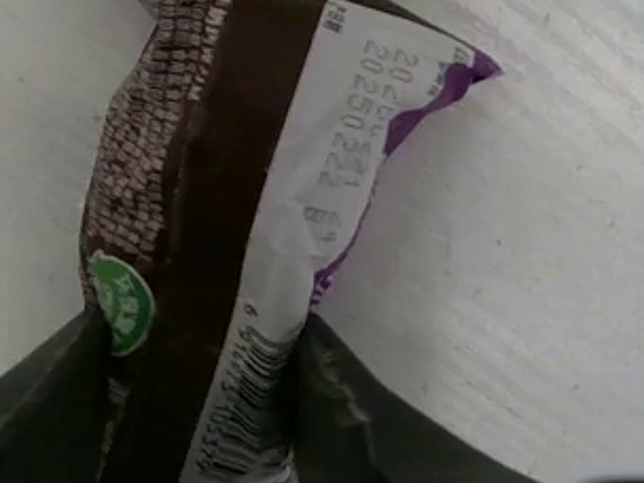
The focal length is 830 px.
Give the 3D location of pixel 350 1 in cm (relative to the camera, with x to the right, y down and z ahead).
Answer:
(0.4, -3.2, 11.2)

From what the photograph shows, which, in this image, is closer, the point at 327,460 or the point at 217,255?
the point at 327,460

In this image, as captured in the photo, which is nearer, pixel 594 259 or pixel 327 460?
pixel 327 460

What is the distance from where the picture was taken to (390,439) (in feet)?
0.295

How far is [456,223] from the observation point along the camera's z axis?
0.465 ft

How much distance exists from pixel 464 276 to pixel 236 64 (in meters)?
0.058

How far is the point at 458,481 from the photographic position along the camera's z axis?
77 mm

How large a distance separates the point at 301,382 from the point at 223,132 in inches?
1.55

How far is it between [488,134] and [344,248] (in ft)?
0.111

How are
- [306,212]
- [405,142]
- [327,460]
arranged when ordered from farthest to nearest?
[405,142] > [306,212] > [327,460]

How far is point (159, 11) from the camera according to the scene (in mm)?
115

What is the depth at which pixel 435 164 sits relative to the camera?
0.455 feet

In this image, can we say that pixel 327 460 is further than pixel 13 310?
No

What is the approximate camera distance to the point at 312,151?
4.43 inches

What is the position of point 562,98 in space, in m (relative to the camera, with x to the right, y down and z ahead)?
(0.037, -0.023, 0.135)

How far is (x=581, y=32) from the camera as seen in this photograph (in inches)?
5.18

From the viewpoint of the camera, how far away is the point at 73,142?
13.9 cm

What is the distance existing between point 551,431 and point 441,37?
7.8cm

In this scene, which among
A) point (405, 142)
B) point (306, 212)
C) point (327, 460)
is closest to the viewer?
point (327, 460)

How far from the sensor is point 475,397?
0.500 feet

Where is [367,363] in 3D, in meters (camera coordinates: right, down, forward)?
(0.008, 0.022, 0.151)

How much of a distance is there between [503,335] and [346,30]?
2.56 inches

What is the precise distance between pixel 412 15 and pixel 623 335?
2.60 inches
